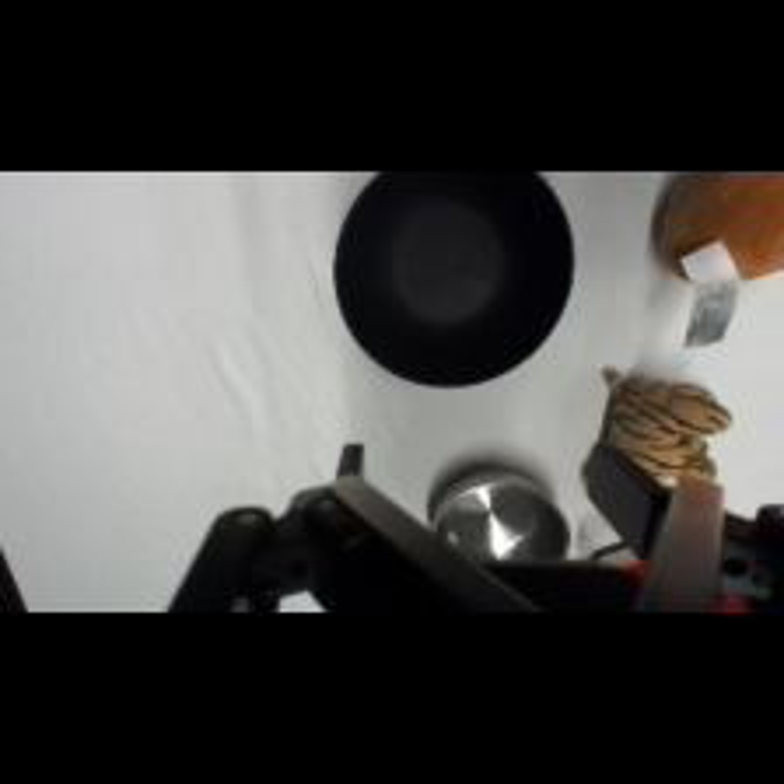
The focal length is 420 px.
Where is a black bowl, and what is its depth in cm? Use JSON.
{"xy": [446, 278], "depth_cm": 36.9}
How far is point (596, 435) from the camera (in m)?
0.415
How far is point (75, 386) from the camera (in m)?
0.430
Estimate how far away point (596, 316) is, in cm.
37.7
